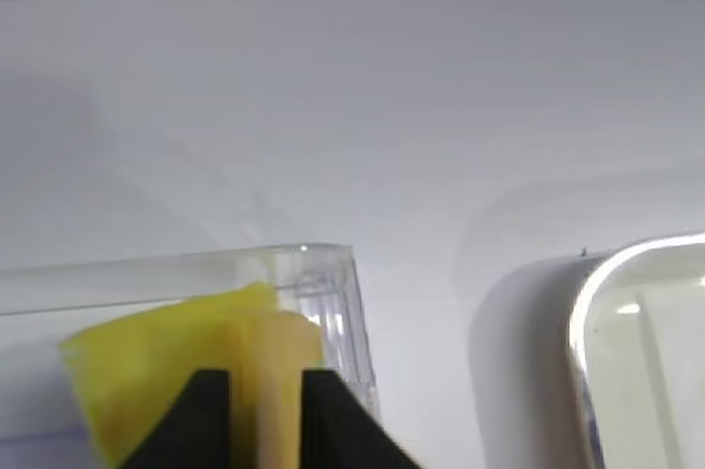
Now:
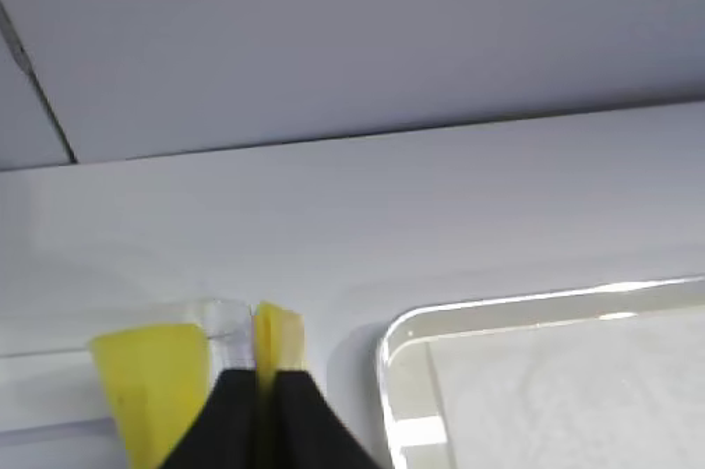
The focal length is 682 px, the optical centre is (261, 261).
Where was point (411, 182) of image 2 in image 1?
[615, 12]
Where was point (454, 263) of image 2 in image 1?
[688, 152]
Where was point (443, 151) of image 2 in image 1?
out of view
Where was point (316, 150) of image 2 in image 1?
out of view
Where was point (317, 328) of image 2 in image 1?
[455, 265]
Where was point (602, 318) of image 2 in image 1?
out of view
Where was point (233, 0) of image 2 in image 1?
out of view
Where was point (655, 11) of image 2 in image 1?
out of view
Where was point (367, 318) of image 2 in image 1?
[540, 249]
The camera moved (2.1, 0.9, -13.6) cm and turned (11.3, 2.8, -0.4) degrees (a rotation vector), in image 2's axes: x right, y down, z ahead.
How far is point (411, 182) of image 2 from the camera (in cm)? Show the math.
Same point in image 1: (615, 12)
Lens distortion: small
Without the rotation = (615, 12) rotated by (-11.3, -2.8, 0.4) degrees = (559, 162)
Parallax in x = 559 − 411 = 148 px
Pixels from centre = 559 − 261 = 298 px
Depth = (focal length × move right − pixels from centre × move ahead) ÷ parallax = (682 × 2.1 − 298 × (-13.6)) ÷ 148 = (1432.2 − (-4052.8)) ÷ 148 = 5485 ÷ 148 = 37.1 cm
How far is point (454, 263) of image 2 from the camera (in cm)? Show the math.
Same point in image 1: (688, 152)
Lens distortion: small
Without the rotation = (688, 152) rotated by (-11.3, -2.8, 0.4) degrees = (639, 291)
Parallax in x = 639 − 454 = 185 px
Pixels from centre = 639 − 261 = 378 px
Depth = (focal length × move right − pixels from centre × move ahead) ÷ parallax = (682 × 2.1 − 378 × (-13.6)) ÷ 185 = (1432.2 − (-5140.8)) ÷ 185 = 6573 ÷ 185 = 35.5 cm
